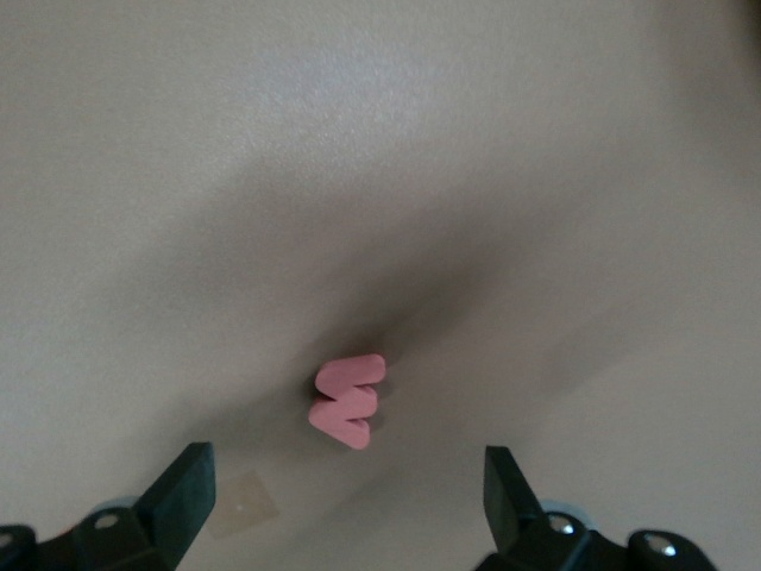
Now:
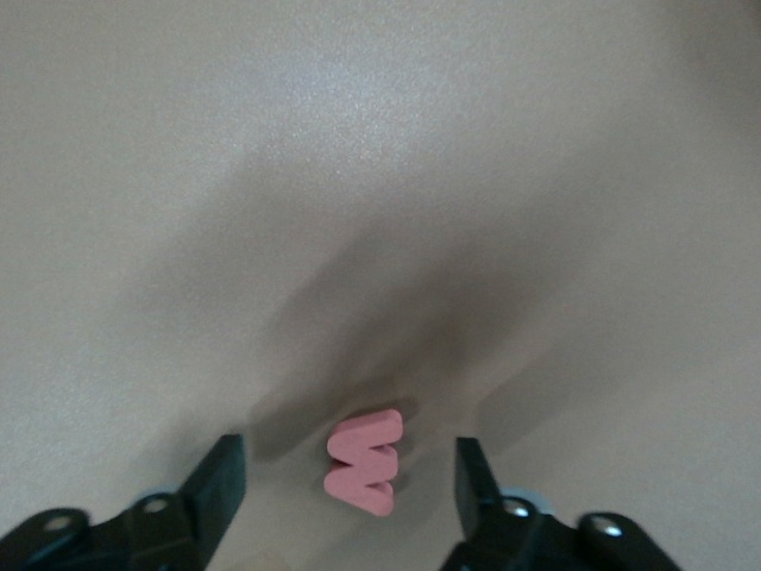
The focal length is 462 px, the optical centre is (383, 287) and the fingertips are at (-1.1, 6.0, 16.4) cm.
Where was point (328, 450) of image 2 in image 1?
[316, 385]
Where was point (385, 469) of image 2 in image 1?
[366, 407]
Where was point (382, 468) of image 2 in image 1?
[363, 405]
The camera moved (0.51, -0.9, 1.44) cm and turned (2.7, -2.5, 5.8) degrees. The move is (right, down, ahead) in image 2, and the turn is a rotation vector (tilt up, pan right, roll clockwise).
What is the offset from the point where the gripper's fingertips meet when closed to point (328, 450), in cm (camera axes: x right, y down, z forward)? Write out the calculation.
Match in image 1: (316, 385)
Lens distortion: small
Without the rotation = (316, 385) rotated by (-2.7, 2.5, -5.8) degrees = (347, 413)
Disparity in y = 413 − 450 = -37 px
Pixels from centre = 413 − 287 = 126 px
Depth = (focal length × move down − pixels from centre × move ahead) ÷ disparity = (462 × (-0.9) − 126 × 1.44) ÷ (-37) = (-415.8 − 181.44) ÷ (-37) = -597.24 ÷ (-37) = 16.1 cm
Right of the camera = (x − centre x) × depth ÷ focal length = (328 − 383) × 16.1 ÷ 462 = -1.9 cm
Down from the camera = (y − centre y) × depth ÷ focal length = (450 − 287) × 16.1 ÷ 462 = 5.7 cm
From the fingertips = (right, down, depth) − fingertips = (-1.9, 5.7, 16.1) − (-1.1, 6.0, 16.4) = (-0.8, -0.3, -0.3) cm
Between the fingers? yes
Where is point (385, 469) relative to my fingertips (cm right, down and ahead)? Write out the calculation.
Match in image 1: (366, 407)
Lens distortion: small
Without the rotation = (366, 407) rotated by (-2.7, 2.5, -5.8) degrees = (400, 431)
Disparity in y = 431 − 469 = -38 px
Pixels from centre = 431 − 287 = 144 px
Depth = (focal length × move down − pixels from centre × move ahead) ÷ disparity = (462 × (-0.9) − 144 × 1.44) ÷ (-38) = (-415.8 − 207.36) ÷ (-38) = -623.16 ÷ (-38) = 16.4 cm
Right of the camera = (x − centre x) × depth ÷ focal length = (385 − 383) × 16.4 ÷ 462 = 0.1 cm
Down from the camera = (y − centre y) × depth ÷ focal length = (469 − 287) × 16.4 ÷ 462 = 6.5 cm
From the fingertips = (right, down, depth) − fingertips = (0.1, 6.5, 16.4) − (-1.1, 6.0, 16.4) = (1.2, 0.5, 0.0) cm
Between the fingers? yes
